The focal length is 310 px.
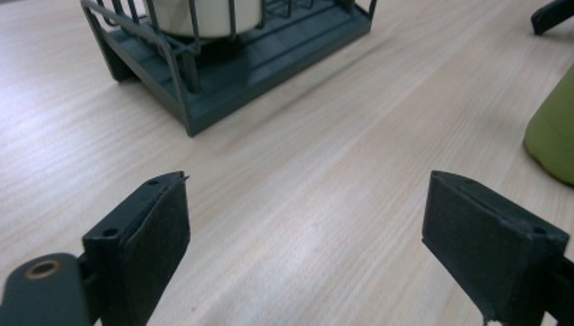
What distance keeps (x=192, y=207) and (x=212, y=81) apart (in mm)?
92

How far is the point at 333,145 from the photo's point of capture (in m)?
0.20

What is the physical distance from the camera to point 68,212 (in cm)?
15.3

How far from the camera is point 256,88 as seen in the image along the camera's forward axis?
22.2cm

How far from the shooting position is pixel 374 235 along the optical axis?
0.505 ft

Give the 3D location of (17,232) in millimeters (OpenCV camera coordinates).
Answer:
(-128, 33, 144)

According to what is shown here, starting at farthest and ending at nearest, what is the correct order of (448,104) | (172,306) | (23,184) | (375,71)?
(375,71)
(448,104)
(23,184)
(172,306)

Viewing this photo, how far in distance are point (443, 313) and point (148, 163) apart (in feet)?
0.55

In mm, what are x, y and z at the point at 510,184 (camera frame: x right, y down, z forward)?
(133, 13, 183)

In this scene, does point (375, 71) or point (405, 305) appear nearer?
point (405, 305)

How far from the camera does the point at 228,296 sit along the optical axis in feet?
0.42

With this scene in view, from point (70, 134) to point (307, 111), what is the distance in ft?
0.51

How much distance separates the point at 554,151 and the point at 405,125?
0.272 feet

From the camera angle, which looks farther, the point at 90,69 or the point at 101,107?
the point at 90,69

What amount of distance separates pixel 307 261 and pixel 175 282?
0.06 m

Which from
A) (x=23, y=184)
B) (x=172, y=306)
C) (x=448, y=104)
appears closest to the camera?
(x=172, y=306)

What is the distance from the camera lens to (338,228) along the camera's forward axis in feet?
0.51

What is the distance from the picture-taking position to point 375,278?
0.454 ft

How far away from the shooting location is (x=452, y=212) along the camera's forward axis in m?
0.08

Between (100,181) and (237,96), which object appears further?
(237,96)

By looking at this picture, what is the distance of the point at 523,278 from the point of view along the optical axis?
62mm

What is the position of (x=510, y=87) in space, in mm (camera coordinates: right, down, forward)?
(187, -63, 259)

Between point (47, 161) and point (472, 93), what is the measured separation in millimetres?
303
